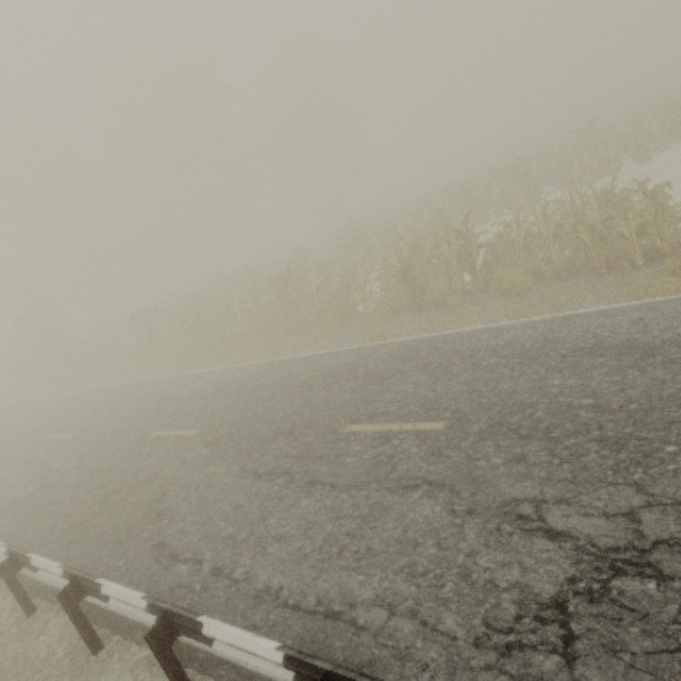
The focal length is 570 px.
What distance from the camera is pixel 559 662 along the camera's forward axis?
409 cm

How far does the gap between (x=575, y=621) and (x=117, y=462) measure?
9.88 meters

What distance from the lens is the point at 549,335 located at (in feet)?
29.9

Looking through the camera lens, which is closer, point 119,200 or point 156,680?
point 156,680

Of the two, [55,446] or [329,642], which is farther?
[55,446]

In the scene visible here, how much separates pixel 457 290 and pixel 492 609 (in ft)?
34.1

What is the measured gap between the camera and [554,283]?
11929mm

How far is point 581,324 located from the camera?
29.7 ft

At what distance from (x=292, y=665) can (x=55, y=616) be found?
516cm

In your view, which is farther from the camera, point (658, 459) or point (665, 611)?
point (658, 459)

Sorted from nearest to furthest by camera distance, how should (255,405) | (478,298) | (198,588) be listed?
(198,588), (255,405), (478,298)

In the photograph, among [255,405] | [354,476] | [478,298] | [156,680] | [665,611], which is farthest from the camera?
[478,298]

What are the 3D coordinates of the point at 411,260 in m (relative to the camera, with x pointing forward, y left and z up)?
(15.36, -1.90, 2.20)

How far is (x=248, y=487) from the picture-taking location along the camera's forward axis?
27.4 ft

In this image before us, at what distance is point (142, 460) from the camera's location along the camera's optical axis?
11.3m

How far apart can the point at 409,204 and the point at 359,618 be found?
33.6 metres

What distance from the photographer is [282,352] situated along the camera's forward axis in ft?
50.2

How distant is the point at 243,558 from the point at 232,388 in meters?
7.07
